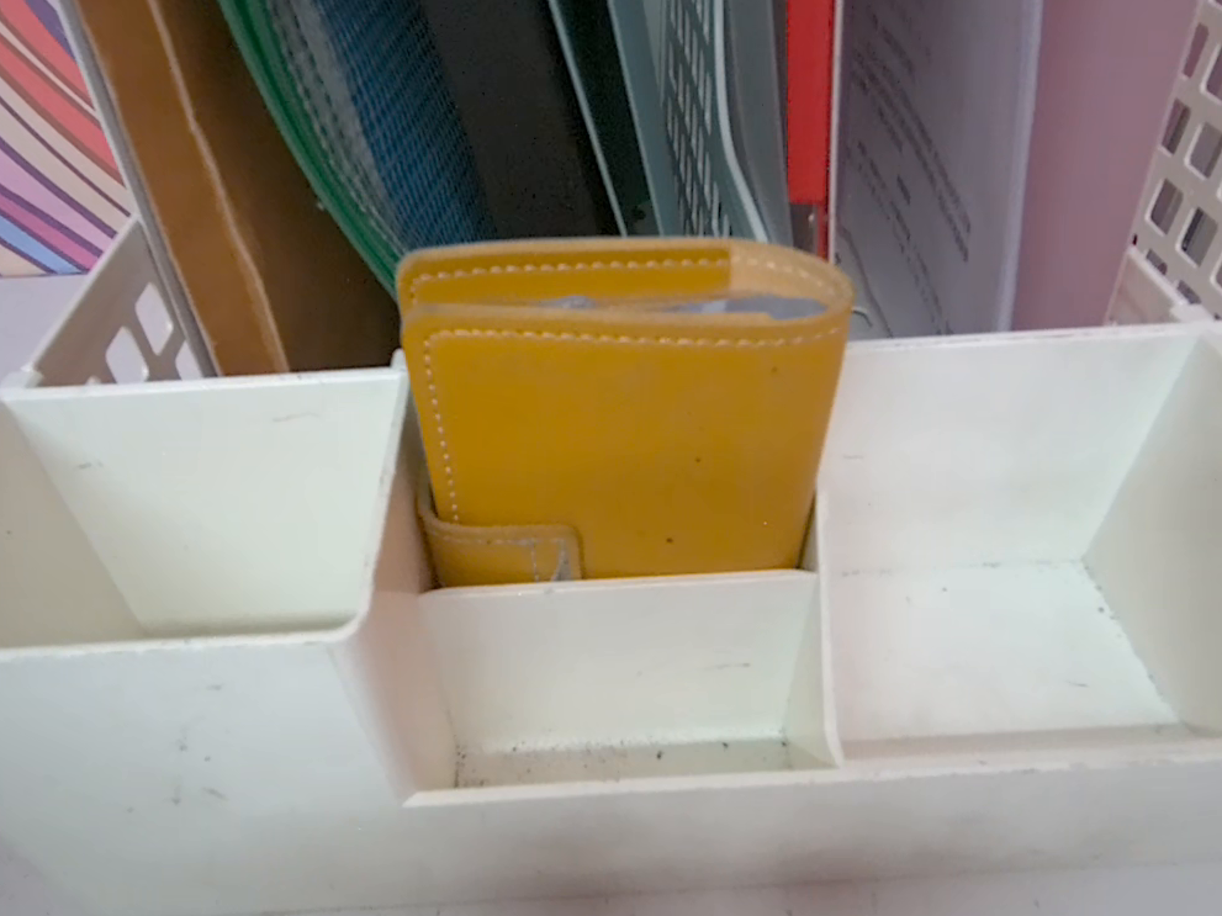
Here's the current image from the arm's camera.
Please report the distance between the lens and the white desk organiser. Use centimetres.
roughly 14.1 centimetres
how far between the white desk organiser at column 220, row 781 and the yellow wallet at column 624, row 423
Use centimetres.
roughly 8.9 centimetres
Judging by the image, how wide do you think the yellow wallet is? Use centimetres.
roughly 7.0 centimetres
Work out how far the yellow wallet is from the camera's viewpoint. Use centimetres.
roughly 14.1 centimetres
